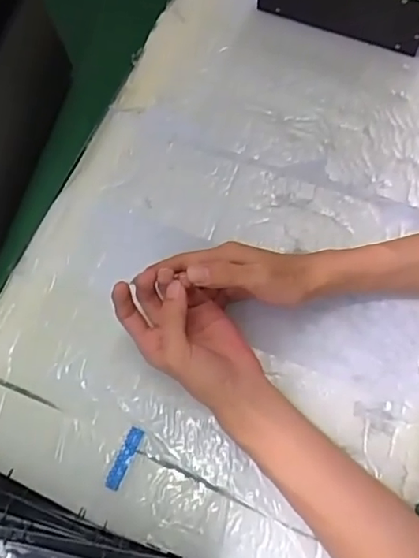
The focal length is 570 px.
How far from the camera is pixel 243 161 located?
0.554 metres

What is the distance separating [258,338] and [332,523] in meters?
0.157

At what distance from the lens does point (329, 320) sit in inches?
19.85

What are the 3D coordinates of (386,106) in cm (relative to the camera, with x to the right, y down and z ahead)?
(18.1, -17.8, 56.5)

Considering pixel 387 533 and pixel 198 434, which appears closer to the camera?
pixel 387 533

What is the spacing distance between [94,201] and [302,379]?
0.844 feet

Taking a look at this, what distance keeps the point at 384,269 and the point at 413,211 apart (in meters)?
0.097

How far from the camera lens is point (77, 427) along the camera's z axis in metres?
0.478

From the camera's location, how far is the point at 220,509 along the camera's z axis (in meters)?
0.455

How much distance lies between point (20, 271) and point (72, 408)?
0.138m

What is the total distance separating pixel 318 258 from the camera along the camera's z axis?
0.465 metres

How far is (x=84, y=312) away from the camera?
0.516 metres

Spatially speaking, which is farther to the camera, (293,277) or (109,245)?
(109,245)

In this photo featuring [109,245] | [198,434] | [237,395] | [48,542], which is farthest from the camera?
[109,245]

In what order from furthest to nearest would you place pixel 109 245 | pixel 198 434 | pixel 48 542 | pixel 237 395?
1. pixel 109 245
2. pixel 198 434
3. pixel 237 395
4. pixel 48 542

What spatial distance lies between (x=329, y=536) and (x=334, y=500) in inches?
0.98

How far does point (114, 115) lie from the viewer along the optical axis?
1.903 ft

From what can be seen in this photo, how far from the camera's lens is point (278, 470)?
1.369 feet

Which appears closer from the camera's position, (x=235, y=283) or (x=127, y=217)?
(x=235, y=283)

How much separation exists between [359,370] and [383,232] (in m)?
0.134

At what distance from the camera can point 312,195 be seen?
539 millimetres

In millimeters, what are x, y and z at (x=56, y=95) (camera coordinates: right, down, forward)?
(-159, -191, 582)

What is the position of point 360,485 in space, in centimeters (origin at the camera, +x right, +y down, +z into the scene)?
(11.1, 15.1, 42.2)
